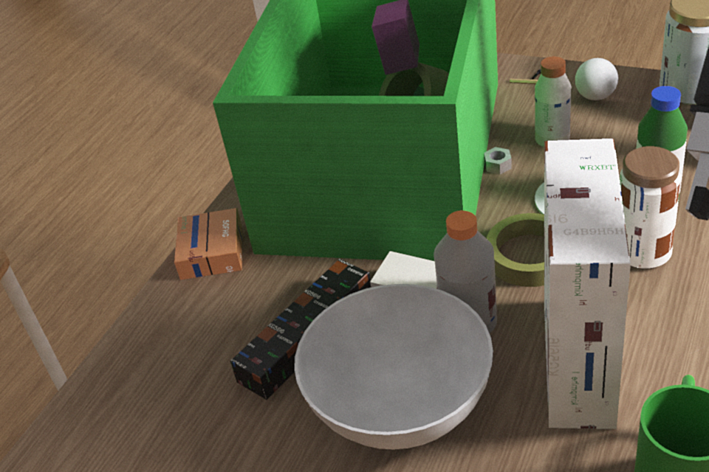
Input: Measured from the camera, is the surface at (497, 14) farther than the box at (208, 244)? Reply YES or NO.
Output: YES
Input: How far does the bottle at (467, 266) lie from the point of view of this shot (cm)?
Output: 92.9
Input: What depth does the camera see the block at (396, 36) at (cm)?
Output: 115.6
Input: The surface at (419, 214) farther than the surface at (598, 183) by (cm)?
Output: 22.3
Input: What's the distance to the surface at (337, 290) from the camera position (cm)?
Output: 102.6
